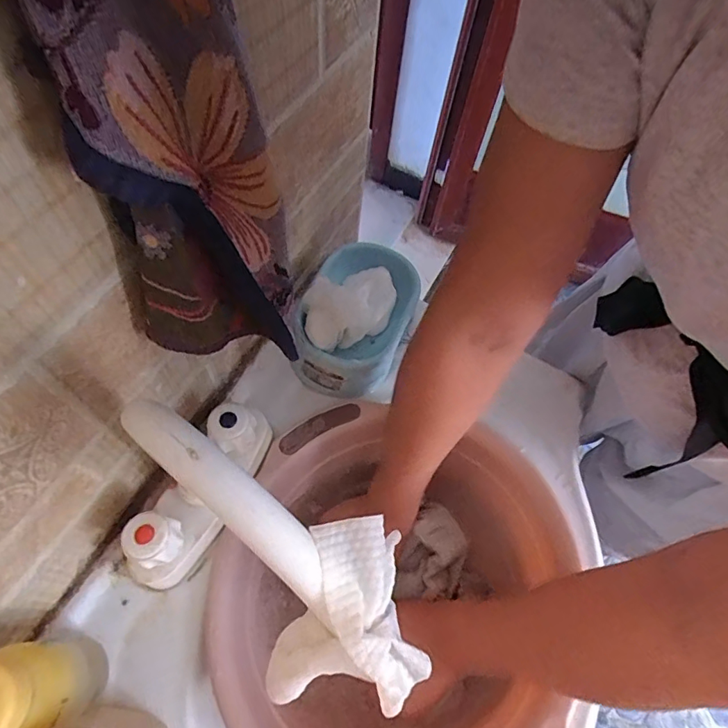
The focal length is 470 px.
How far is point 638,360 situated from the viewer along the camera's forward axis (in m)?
0.41

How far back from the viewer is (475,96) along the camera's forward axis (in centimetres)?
115.8

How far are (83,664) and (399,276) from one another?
42.7 centimetres

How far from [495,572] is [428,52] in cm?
141.3

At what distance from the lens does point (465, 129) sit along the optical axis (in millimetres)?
1233

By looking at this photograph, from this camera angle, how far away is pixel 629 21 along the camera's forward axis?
0.631ft

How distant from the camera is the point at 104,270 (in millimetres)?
261

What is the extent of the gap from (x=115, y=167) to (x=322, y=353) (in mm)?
286

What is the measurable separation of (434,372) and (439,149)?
117.8cm

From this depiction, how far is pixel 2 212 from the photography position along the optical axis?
7.72 inches

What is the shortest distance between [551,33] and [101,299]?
0.27m

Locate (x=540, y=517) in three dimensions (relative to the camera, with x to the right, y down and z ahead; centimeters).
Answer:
(17.3, 15.1, 46.3)

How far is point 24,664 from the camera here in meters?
0.28

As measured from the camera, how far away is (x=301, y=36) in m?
0.32

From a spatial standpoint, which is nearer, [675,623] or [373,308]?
[675,623]

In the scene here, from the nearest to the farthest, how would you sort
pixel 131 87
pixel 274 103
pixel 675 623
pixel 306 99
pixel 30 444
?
1. pixel 131 87
2. pixel 675 623
3. pixel 30 444
4. pixel 274 103
5. pixel 306 99

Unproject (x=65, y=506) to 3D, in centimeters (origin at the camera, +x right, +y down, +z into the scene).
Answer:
(-21.1, 10.0, 33.3)

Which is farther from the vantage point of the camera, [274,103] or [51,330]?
[274,103]

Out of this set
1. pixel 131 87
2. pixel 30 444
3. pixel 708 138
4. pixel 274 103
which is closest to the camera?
pixel 131 87

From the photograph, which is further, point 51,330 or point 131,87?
point 51,330

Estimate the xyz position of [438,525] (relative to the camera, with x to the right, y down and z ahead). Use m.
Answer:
(0.071, 0.154, 0.448)

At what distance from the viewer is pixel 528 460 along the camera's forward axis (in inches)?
19.07

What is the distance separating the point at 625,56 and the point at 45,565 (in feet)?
1.53
